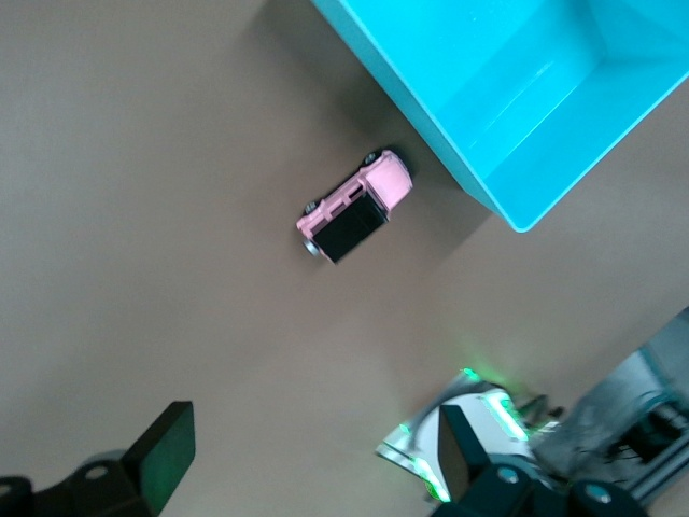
Question: Give the two-axis move, ignoring depth, that centers the gripper on the pink jeep toy.
Answer: Right: 0.7 cm / up: 7.0 cm.

Question: Forward gap along the approach axis between gripper tips and the pink jeep toy?
Answer: Roughly 26.3 cm.

